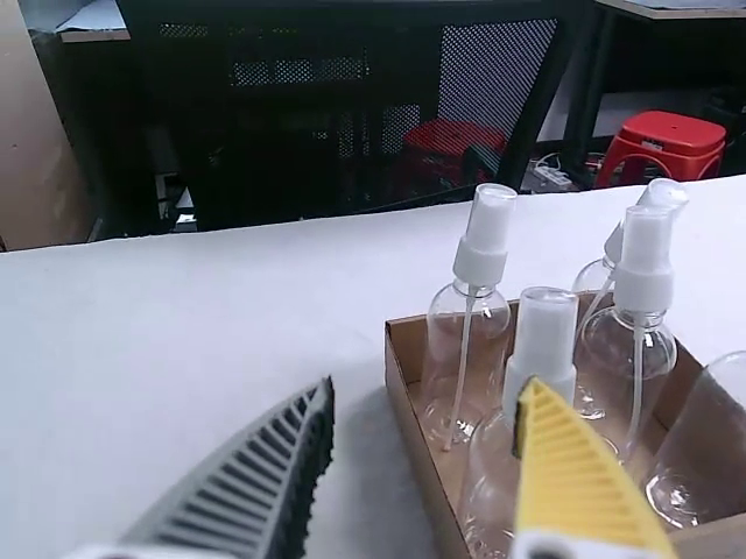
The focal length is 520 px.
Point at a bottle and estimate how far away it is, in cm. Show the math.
Location: (470, 313)
Opposite edges: (428, 313), (509, 320)
Apparent size = √((509 − 428)² + (320 − 313)²) = 81 px
Real size ≈ 4.2 cm
Depth = focal length × real size / apparent size = 520 × 4.2 / 81 = 27.0 cm
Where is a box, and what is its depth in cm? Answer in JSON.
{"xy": [431, 462], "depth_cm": 23.8}
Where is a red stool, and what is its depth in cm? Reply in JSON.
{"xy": [682, 144], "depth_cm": 160.0}
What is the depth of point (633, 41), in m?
2.040
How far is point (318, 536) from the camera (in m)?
0.258
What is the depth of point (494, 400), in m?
0.309
